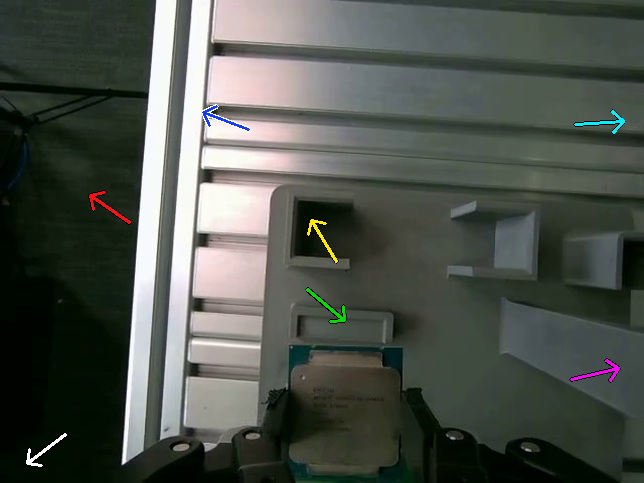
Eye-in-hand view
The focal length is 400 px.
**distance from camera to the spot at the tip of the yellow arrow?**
about 23.5 cm

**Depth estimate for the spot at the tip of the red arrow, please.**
about 109.4 cm

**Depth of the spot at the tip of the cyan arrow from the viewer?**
about 24.3 cm

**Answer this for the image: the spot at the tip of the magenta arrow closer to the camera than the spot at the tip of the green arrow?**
yes

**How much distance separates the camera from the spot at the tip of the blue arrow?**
about 24.8 cm

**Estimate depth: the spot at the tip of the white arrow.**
about 107.3 cm

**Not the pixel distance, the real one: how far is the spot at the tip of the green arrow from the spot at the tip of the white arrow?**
about 129.3 cm

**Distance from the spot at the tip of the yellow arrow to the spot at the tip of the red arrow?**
about 107.2 cm

